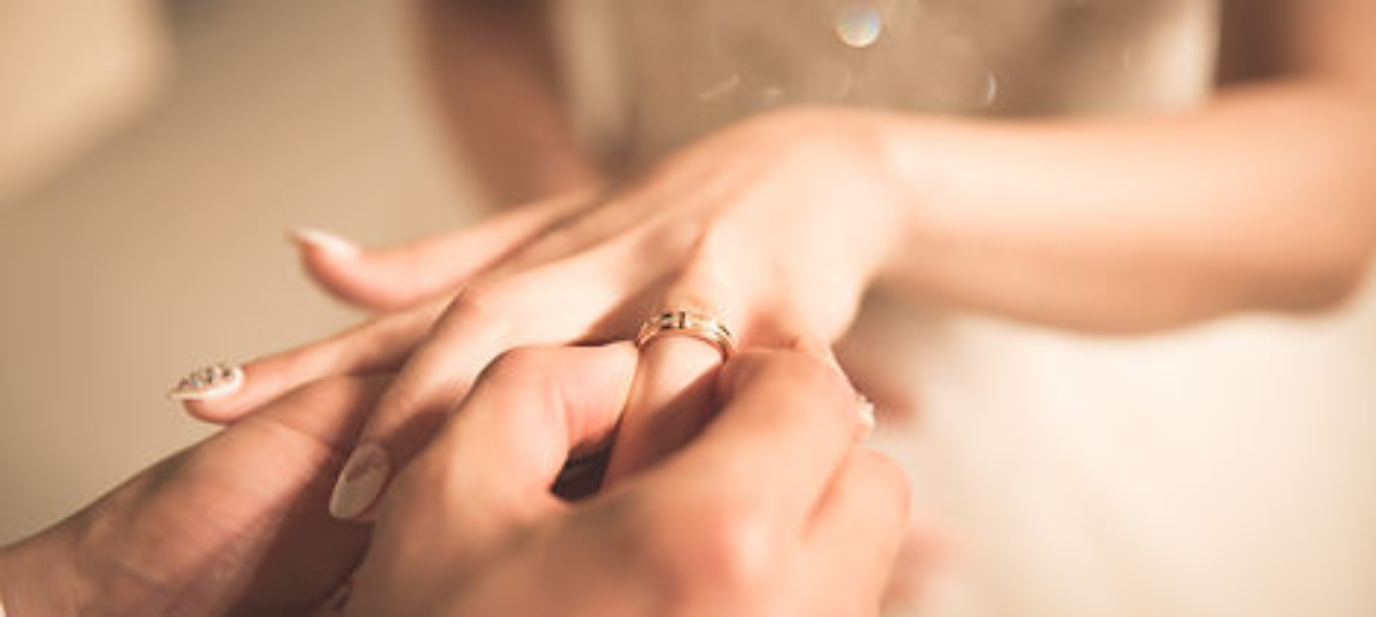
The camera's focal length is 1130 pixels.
Need depth of the gold wedding ring from the camera. Report lengths in cm. Round it. -> Around 24 centimeters.
Estimate how far point x=1315, y=215 lies from the gold wedding ring @ x=689, y=330 in the physical scene. Report lengths in cm. Round it. -> About 22 centimeters.
From where this photo was taken, how far away is point x=1315, y=215? Report lengths in cm. Round it. -> 34 centimeters, roughly.
